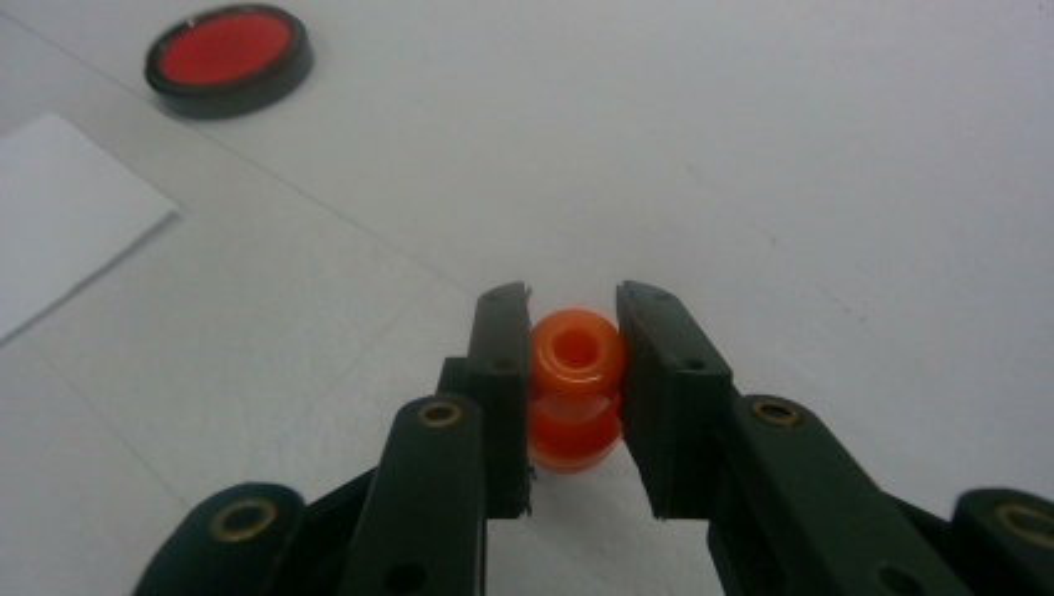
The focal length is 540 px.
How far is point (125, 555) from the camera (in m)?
0.128
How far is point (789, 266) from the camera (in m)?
0.167
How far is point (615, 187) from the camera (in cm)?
18.8
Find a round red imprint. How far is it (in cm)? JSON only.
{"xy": [232, 43], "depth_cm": 23.2}
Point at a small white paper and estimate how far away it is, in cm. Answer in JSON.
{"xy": [83, 207], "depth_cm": 19.6}
